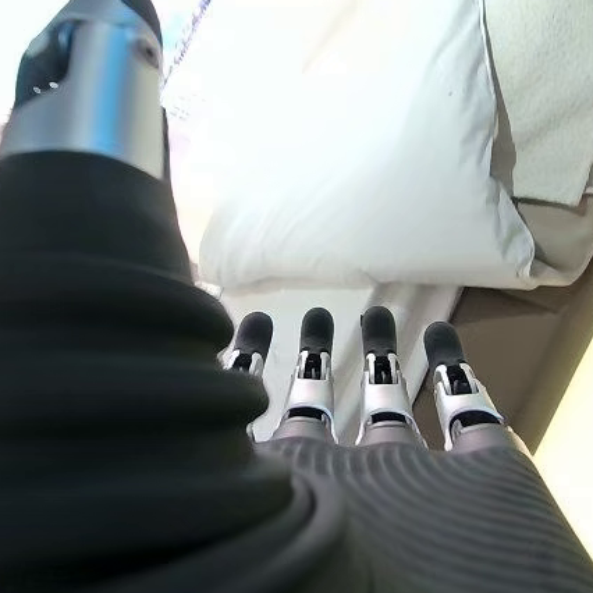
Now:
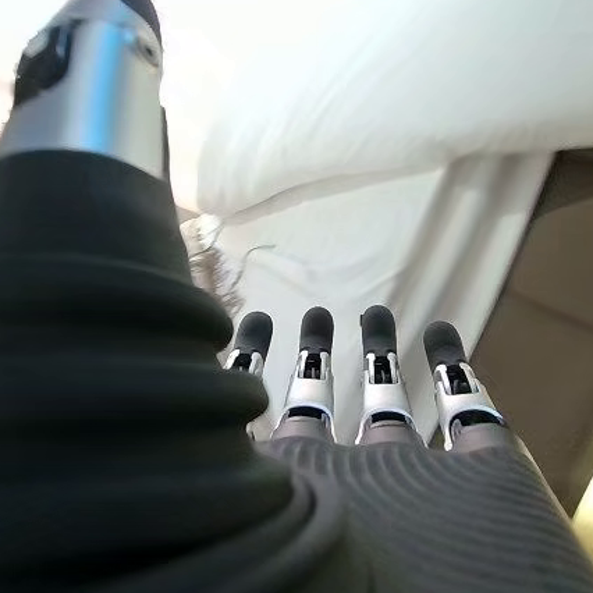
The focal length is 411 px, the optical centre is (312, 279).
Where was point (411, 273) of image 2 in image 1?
[347, 370]
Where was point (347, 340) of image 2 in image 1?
hidden
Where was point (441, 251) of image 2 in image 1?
hidden
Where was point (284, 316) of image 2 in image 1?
hidden
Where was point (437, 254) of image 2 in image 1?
hidden
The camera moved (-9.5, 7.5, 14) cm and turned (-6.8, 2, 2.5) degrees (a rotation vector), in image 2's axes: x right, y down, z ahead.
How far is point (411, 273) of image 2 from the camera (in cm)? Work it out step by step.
In image 1: (347, 370)
Lens distortion: small
Corrected for the turn = (347, 370) rotated by (6.8, -2, -2.5) degrees = (335, 319)
Disparity in x = 335 − 411 = -76 px
Pixels from centre = 335 − 312 = 23 px
Depth = (focal length × move right − pixels from centre × move ahead) ÷ disparity = (411 × (-9.5) − 23 × 14) ÷ (-76) = (-3904.5 − 322) ÷ (-76) = -4226.5 ÷ (-76) = 55.6 cm
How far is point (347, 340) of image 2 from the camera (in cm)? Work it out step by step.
In image 1: hidden, so can't triangulate
Depth ≈ 60.9 cm
